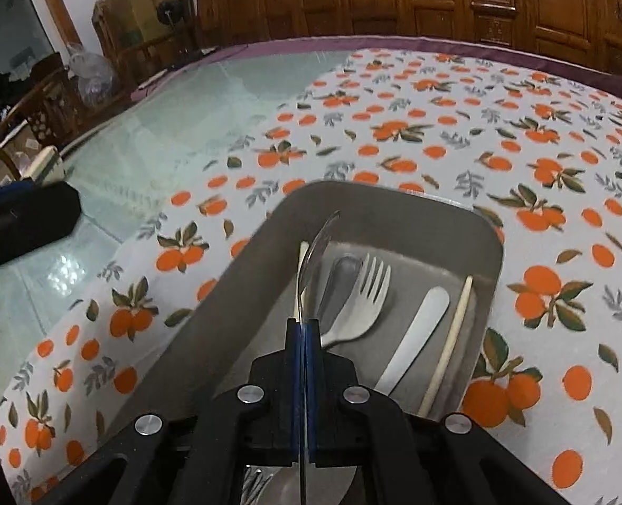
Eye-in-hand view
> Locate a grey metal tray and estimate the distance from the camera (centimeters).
(x=436, y=216), 16.4 centimeters
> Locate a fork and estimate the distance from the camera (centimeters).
(x=365, y=295), 17.7 centimeters
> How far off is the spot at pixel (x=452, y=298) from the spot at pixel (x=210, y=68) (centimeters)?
80.2 centimeters
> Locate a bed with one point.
No bed in view, so I can't say.
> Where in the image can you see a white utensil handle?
(x=417, y=332)
